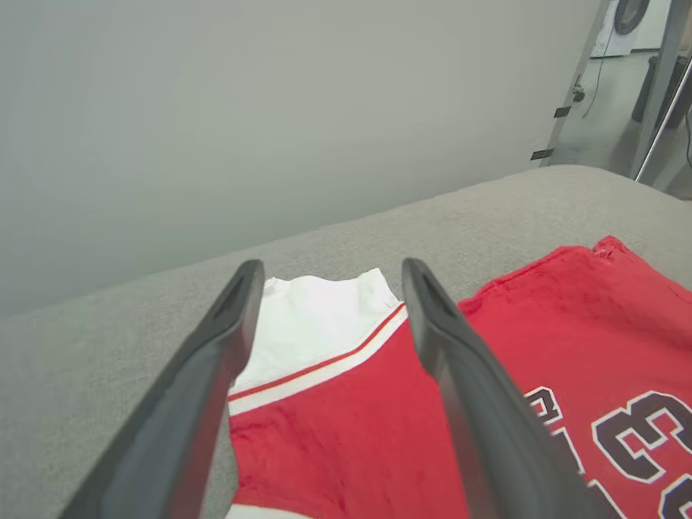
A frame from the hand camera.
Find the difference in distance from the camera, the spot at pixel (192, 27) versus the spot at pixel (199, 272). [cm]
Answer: 5.7
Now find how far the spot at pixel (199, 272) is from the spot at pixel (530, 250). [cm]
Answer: 34.7
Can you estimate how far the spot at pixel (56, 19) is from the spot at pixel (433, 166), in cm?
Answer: 61.8
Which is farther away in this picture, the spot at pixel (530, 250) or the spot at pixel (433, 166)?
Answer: spot at pixel (433, 166)
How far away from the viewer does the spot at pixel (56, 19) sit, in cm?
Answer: 34.4
